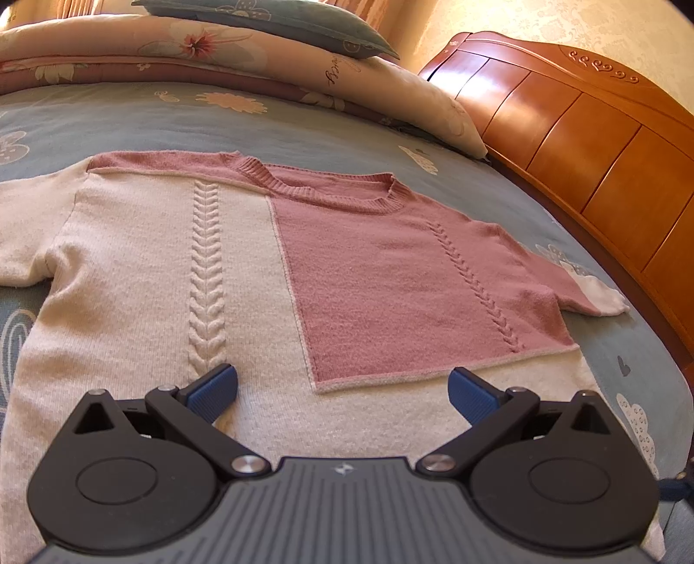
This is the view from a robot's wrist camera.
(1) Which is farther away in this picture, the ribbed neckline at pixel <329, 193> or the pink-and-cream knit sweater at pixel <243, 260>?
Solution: ribbed neckline
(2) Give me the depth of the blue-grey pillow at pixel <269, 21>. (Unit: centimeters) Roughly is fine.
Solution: 56
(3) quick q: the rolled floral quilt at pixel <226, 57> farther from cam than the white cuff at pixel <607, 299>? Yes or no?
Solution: yes
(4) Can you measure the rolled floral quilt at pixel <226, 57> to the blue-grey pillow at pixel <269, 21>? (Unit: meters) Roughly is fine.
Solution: 0.16
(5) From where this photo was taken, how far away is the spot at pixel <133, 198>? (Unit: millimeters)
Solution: 197
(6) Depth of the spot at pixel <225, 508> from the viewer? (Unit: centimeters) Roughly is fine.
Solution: 5
